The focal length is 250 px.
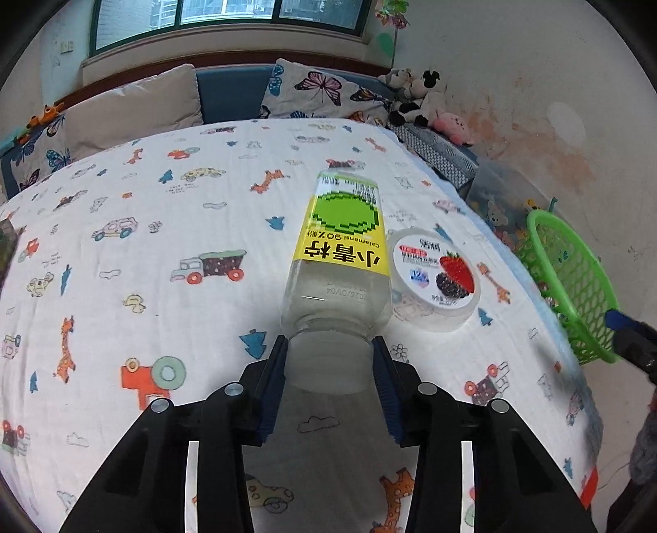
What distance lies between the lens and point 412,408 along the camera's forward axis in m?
0.070

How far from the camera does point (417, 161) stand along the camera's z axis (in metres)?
0.360

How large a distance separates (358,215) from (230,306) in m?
0.100

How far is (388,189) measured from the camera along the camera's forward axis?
0.905 ft

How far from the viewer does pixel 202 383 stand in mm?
117

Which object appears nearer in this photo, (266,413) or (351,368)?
(266,413)

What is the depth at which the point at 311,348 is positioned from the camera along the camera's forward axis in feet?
0.328

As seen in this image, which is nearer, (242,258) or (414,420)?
(414,420)

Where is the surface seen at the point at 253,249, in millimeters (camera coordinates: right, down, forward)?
(-55, -22, 182)

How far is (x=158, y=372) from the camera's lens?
114mm

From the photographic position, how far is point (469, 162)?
80.4cm

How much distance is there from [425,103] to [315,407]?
1.292 m

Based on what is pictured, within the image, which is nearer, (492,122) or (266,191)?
(266,191)

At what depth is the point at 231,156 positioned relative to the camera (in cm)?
26.8

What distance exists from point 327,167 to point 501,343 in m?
0.264

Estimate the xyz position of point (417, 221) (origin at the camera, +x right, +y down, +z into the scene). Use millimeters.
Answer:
(93, -60, 246)

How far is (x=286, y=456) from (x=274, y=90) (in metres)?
1.121
